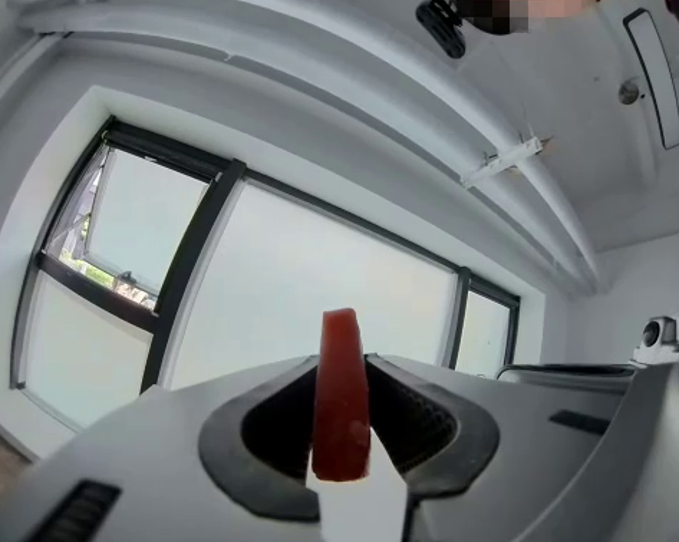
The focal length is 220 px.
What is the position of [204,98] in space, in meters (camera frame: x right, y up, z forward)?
(-0.587, 0.726, 0.677)

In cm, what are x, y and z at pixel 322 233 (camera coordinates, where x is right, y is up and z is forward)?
(-9.6, 21.0, 118.2)

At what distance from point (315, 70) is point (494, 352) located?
2317 mm

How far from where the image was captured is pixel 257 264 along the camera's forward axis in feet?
3.425

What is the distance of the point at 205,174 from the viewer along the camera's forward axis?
3.004 ft

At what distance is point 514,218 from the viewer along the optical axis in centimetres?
105.3

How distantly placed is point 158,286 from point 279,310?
68.3 centimetres

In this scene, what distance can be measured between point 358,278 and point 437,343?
30.37 inches

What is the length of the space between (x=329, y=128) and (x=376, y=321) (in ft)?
3.515

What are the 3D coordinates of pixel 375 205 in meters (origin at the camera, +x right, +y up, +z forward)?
(0.179, 0.325, 1.038)

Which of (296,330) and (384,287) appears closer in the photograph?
(296,330)

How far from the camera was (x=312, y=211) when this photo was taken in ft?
3.836

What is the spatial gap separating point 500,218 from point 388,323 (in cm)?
98.4

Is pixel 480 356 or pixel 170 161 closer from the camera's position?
pixel 170 161

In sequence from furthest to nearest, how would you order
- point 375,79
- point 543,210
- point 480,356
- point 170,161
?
1. point 480,356
2. point 543,210
3. point 170,161
4. point 375,79

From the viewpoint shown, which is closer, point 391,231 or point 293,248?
point 293,248

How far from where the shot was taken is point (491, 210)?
111.5 cm

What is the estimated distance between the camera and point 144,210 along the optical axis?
0.917 m

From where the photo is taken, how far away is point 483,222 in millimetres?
1229

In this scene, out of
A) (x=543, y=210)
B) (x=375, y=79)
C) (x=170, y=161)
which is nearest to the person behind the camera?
(x=375, y=79)

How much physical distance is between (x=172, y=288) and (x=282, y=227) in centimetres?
59.7

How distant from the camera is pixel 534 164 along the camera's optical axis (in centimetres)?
70.3

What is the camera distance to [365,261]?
126.7 cm
